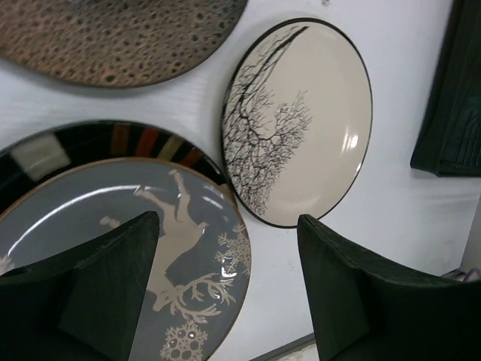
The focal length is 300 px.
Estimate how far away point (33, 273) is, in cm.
7.2
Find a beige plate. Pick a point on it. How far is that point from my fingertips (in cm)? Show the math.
Where the fingertips would meet: pixel (226, 218), depth: about 14.9 cm
Beige plate: pixel (297, 114), depth: about 31.1 cm
Ahead = object depth - fingertip depth = 31.1 - 14.9 = 16.2 cm
Right of the fingertips: about 7.0 cm
Down from the fingertips: about -9.1 cm
Total distance = sqrt(ahead^2 + right^2 + down^2) = sqrt(16.2^2 + 7.0^2 + (-9.1)^2) = 19.9 cm
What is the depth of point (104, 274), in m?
0.092
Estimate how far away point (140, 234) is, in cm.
12.5
